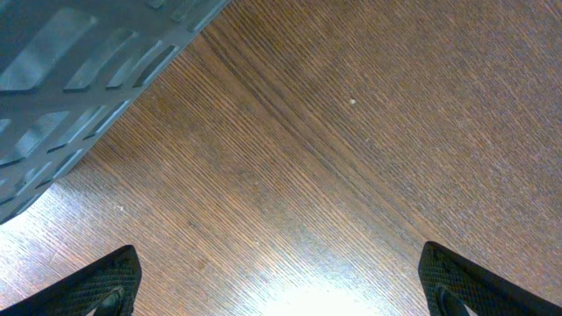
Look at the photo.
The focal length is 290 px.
Q: Estimate the distance from the camera to the point at (147, 131).
A: About 7.5 in.
Q: How far off is the point at (486, 223) from whoever took this picture?
A: About 7.8 in.
Q: How far back from the lens is the point at (357, 86)?
A: About 7.1 in.
Q: Could you work out the distance between the point at (486, 223) and the point at (486, 25)?
A: About 5.1 in.
Q: Tell me which of the point at (473, 268) and the point at (264, 25) is more distant from the lens.
A: The point at (264, 25).
Q: Along the viewing direction, how far away is the point at (486, 25)?
A: About 6.8 in.
Q: How far back from the lens is the point at (428, 46)?
A: About 6.9 in.
Q: In three-dimensional space, how far apart are the point at (357, 86) and the point at (147, 131)?
A: About 5.6 in.
